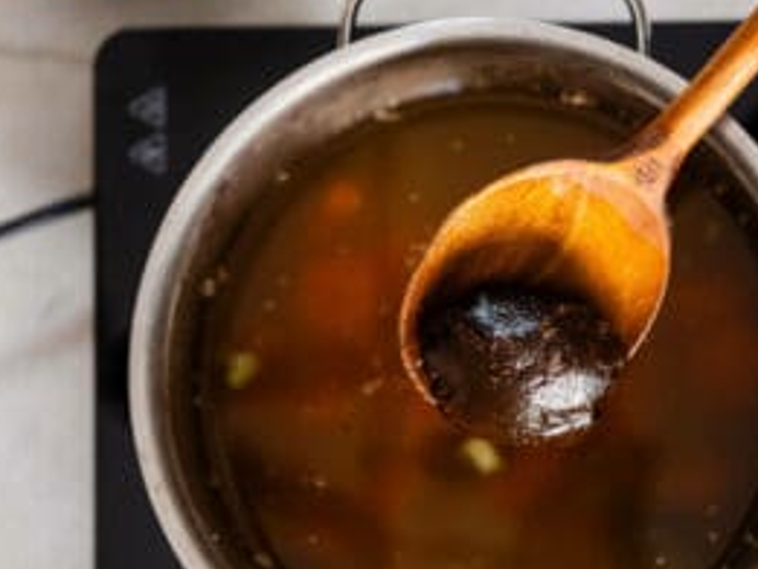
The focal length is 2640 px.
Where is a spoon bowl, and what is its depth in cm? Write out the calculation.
Location: (550, 248)
Edges: (408, 285), (666, 222)
Apparent span = √((666 - 408)² + (285 - 222)²) = 266 px
Real span ≈ 8.0 cm
Distance from the camera = focal length · real span / apparent span = 2640 · 8.0 / 266 = 79.4 cm
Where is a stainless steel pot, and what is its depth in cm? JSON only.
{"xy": [254, 172], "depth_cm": 83.6}
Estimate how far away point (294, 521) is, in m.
0.842
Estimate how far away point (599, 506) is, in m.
0.841
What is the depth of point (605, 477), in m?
0.840
